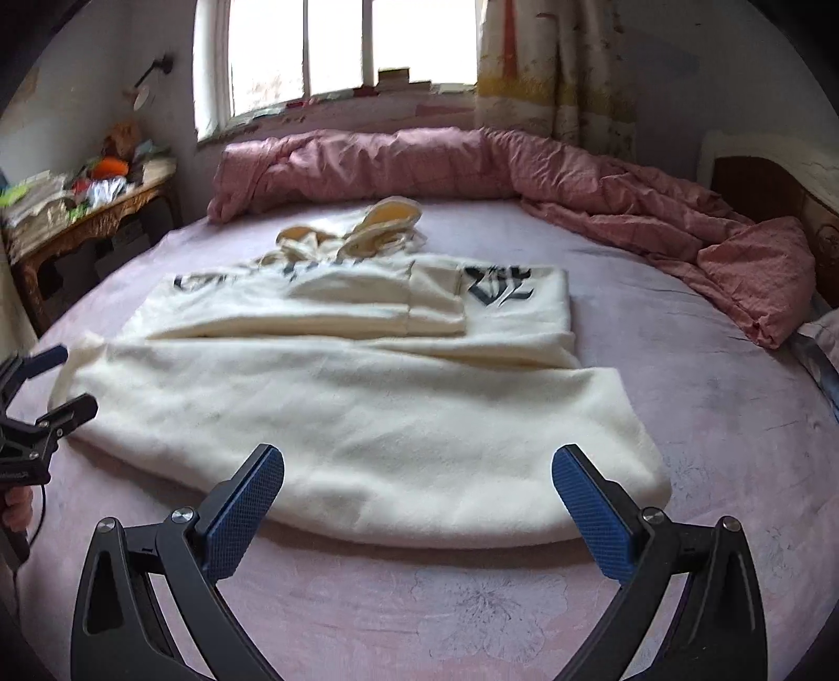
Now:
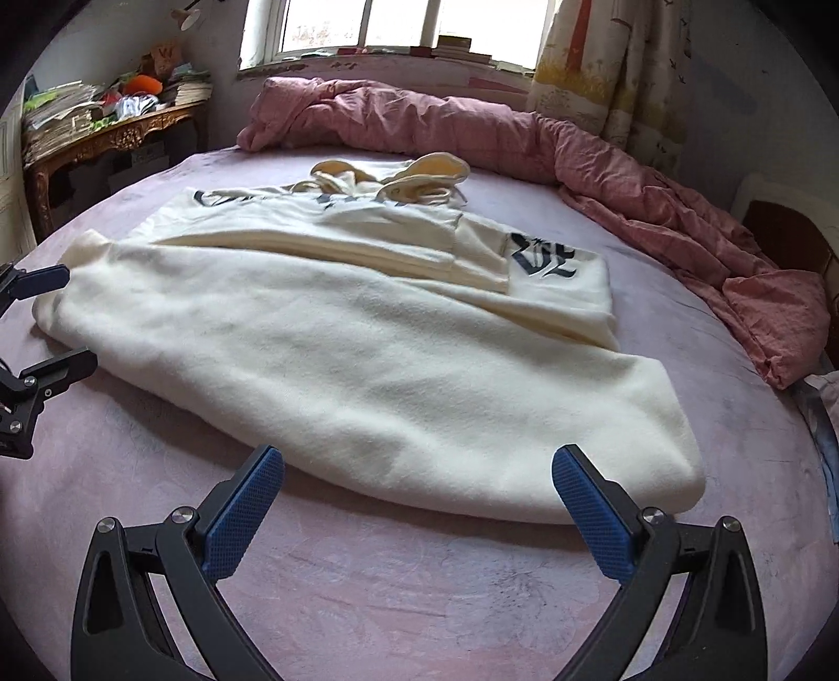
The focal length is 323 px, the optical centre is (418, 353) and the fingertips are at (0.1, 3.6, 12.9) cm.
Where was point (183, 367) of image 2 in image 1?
[186, 455]
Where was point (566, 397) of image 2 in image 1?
[521, 425]
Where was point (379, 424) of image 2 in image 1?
[347, 481]
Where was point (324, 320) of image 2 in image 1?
[294, 397]
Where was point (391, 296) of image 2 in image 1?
[349, 363]
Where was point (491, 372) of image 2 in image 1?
[444, 417]
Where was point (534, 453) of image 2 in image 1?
[488, 486]
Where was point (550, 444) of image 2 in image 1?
[505, 474]
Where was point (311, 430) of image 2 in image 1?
[291, 493]
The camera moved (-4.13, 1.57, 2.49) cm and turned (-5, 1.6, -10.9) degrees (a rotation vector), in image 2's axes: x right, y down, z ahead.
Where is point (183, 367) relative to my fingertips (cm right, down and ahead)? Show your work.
In image 1: (186, 455)
Lens distortion: too large to triangulate
Depth by eye ≈ 14.0 cm
Right of the camera ≈ -12.7 cm
Down from the camera ≈ 0.8 cm
From the fingertips = (right, down, depth) − fingertips = (-12.7, 0.8, 14.0) − (0.1, 3.6, 12.9) = (-12.8, -2.8, 1.1) cm
Is that point where the fingertips would close? no
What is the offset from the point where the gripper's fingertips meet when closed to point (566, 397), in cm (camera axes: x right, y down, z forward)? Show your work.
In image 1: (521, 425)
Lens distortion: too large to triangulate
Depth by eye ≈ 20.4 cm
Right of the camera ≈ 10.2 cm
Down from the camera ≈ 3.1 cm
From the fingertips = (right, down, depth) − fingertips = (10.2, 3.1, 20.4) − (0.1, 3.6, 12.9) = (10.1, -0.5, 7.5) cm
Is that point where the fingertips would close? no
